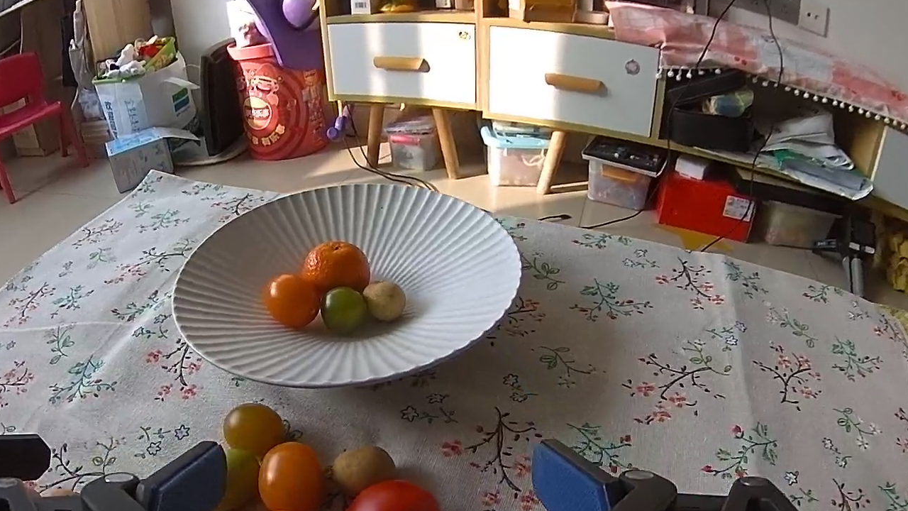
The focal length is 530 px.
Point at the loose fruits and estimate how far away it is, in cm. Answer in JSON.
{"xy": [313, 495], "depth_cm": 21.8}
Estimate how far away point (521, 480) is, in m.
0.23
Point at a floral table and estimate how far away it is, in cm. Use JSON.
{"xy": [703, 353], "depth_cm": 28.1}
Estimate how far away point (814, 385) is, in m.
0.25
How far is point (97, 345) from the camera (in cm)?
33.3
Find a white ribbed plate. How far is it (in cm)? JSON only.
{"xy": [440, 240], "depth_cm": 35.1}
